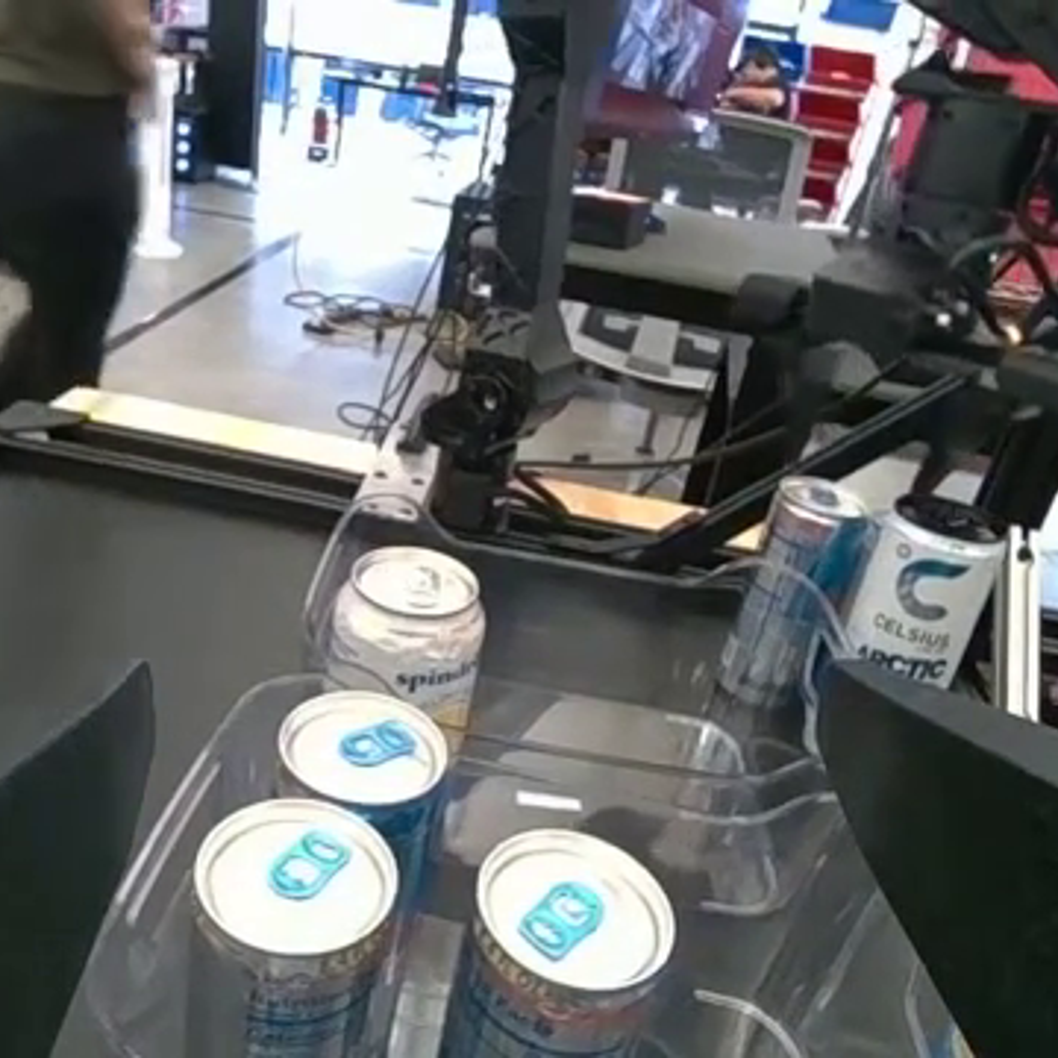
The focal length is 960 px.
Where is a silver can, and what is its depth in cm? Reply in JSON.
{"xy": [404, 615], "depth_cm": 39.2}
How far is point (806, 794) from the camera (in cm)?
51.9
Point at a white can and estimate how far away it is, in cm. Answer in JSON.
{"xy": [927, 577], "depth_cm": 46.3}
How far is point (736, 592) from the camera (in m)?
0.704
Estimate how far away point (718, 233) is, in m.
1.360
